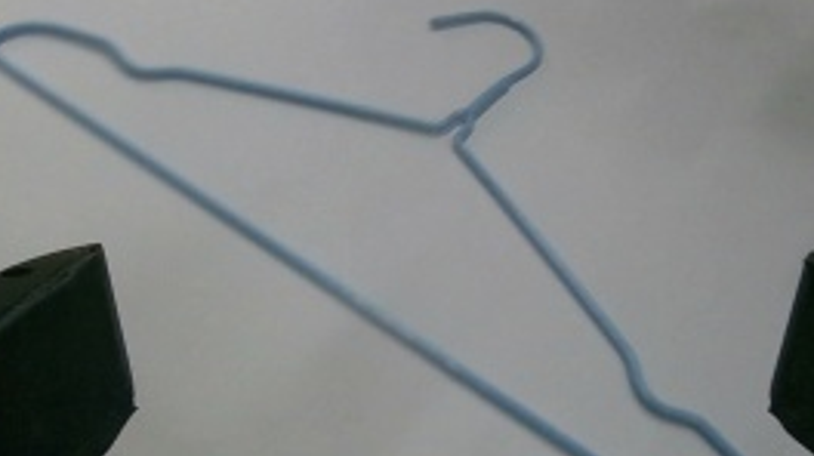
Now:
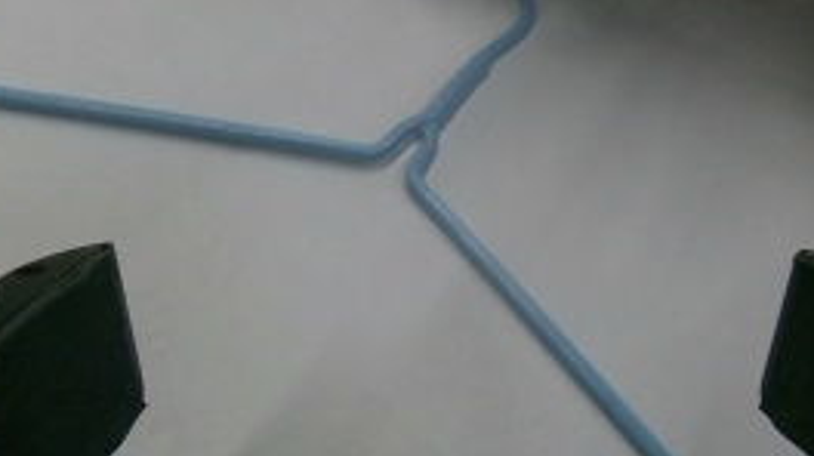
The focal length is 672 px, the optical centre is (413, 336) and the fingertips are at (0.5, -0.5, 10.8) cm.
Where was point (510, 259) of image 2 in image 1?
[510, 189]
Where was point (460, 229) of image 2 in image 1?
[483, 171]
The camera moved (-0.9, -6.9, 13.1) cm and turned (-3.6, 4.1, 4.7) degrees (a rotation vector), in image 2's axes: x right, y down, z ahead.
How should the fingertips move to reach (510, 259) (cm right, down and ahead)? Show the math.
Same point in image 1: (510, 189)
Lens distortion: small
Corrected for the turn = (510, 189) rotated by (3.6, -4.1, -4.7) degrees = (448, 140)
Shift in y = 140 - 259 = -119 px
Pixels from centre = 140 - 336 = -196 px
Depth = (focal length × move down - pixels from centre × move ahead) / shift = (672 × (-6.9) - (-196) × 13.1) / (-119) = (-4636.8 - (-2567.6)) / (-119) = -2069.2 / (-119) = 17.4 cm
Right of the camera = (x - centre x) × depth / focal length = (510 - 413) × 17.4 / 672 = 2.5 cm
Down from the camera = (y - centre y) × depth / focal length = (259 - 336) × 17.4 / 672 = -2.0 cm
Offset = (right, down, depth) - fingertips = (2.5, -2.0, 17.4) - (0.5, -0.5, 10.8) = (2.0, -1.5, 6.6) cm
Between the fingers? no
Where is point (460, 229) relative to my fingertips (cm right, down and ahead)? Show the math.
Same point in image 1: (483, 171)
Lens distortion: small
Corrected for the turn = (483, 171) rotated by (3.6, -4.1, -4.7) degrees = (420, 123)
Shift in y = 123 - 229 = -106 px
Pixels from centre = 123 - 336 = -213 px
Depth = (focal length × move down - pixels from centre × move ahead) / shift = (672 × (-6.9) - (-213) × 13.1) / (-106) = (-4636.8 - (-2790.3)) / (-106) = -1846.5 / (-106) = 17.4 cm
Right of the camera = (x - centre x) × depth / focal length = (460 - 413) × 17.4 / 672 = 1.2 cm
Down from the camera = (y - centre y) × depth / focal length = (229 - 336) × 17.4 / 672 = -2.8 cm
Offset = (right, down, depth) - fingertips = (1.2, -2.8, 17.4) - (0.5, -0.5, 10.8) = (0.7, -2.3, 6.6) cm
Between the fingers? no
